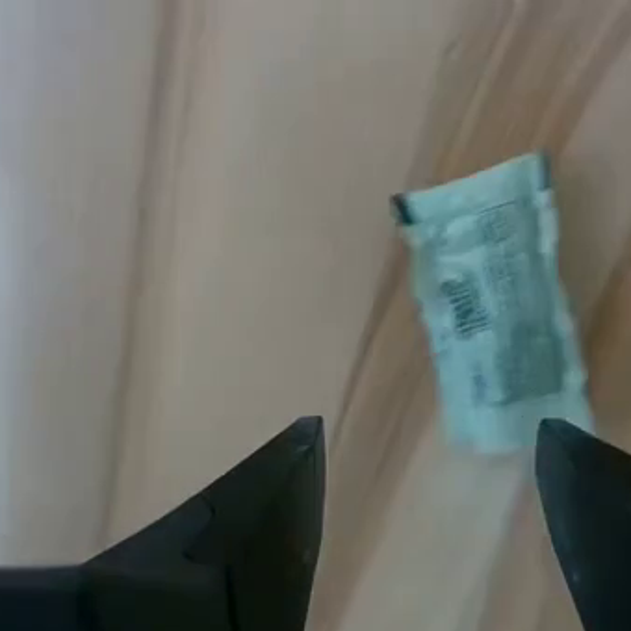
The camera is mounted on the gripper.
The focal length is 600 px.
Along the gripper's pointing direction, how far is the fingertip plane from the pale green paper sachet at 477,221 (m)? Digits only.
0.018
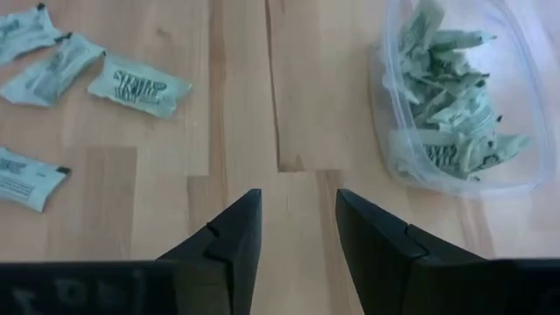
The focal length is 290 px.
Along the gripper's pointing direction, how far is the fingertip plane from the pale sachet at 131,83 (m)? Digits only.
0.090
